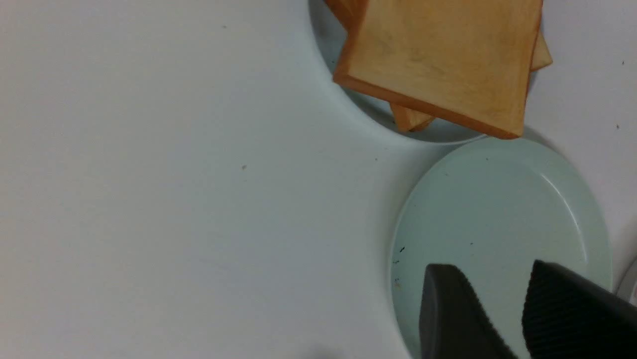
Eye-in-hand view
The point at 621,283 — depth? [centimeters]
35.8
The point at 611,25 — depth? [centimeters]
39.4
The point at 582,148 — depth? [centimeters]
36.8
